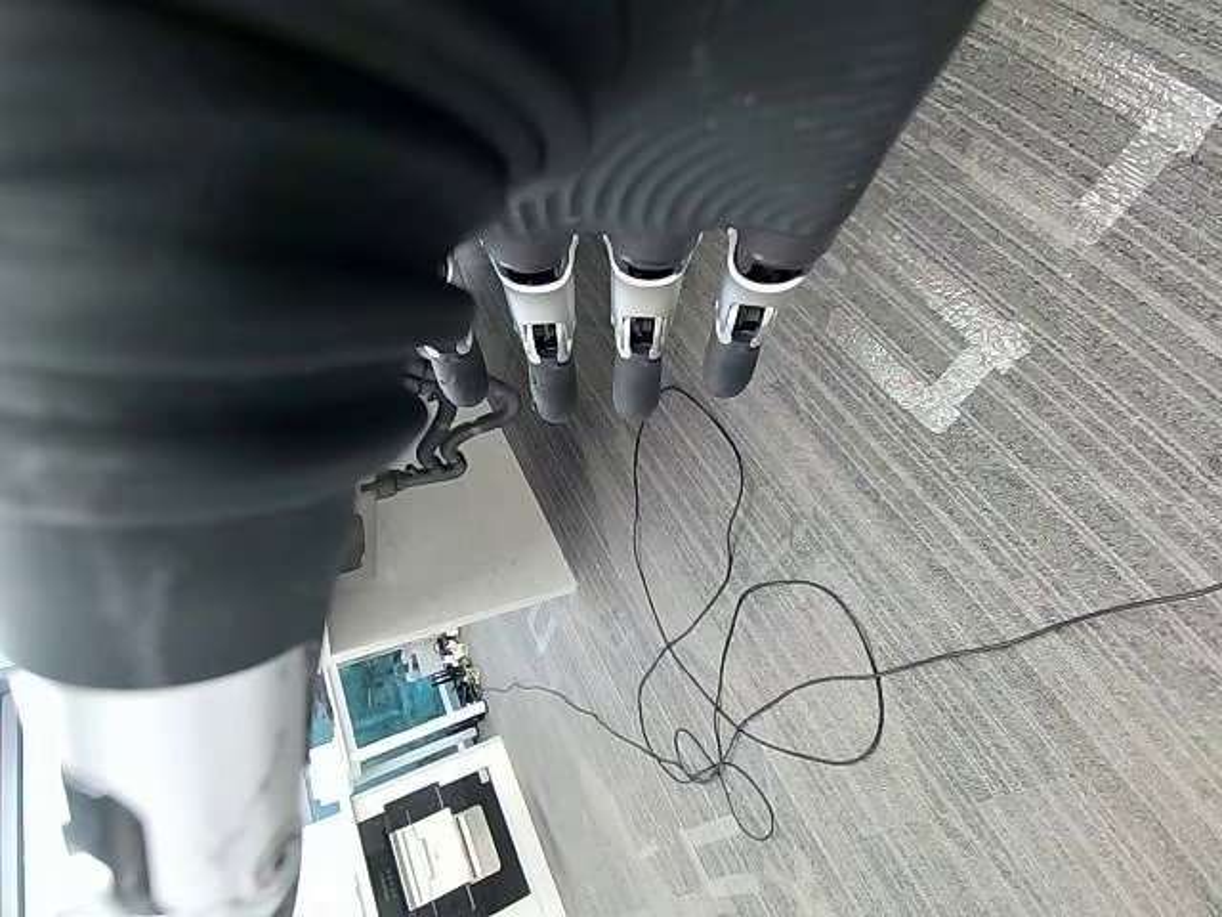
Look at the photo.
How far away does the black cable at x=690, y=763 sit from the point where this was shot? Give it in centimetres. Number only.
134.1
